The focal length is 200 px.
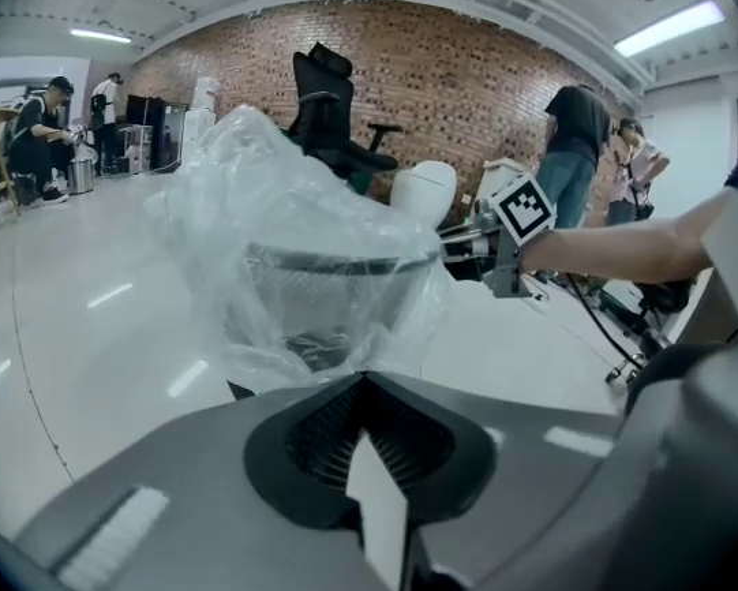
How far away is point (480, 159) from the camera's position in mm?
1647

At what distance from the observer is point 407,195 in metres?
1.37

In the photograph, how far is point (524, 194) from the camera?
194 mm

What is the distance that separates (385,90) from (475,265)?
2276 millimetres

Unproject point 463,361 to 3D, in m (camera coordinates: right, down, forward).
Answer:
(0.210, 0.150, 0.436)

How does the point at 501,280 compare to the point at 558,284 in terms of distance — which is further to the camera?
the point at 558,284

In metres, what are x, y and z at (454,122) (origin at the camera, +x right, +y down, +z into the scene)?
(0.846, -1.661, 1.521)

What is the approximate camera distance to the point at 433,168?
1.50m

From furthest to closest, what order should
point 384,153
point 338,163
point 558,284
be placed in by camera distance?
1. point 384,153
2. point 558,284
3. point 338,163

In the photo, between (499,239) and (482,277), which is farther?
(482,277)

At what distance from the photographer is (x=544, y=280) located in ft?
4.23

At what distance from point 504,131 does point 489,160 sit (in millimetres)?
347

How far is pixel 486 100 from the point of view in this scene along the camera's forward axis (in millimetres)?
1340

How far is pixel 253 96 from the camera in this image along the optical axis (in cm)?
160.1

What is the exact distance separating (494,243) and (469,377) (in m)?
0.29

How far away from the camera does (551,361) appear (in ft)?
1.64

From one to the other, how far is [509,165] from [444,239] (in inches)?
67.10
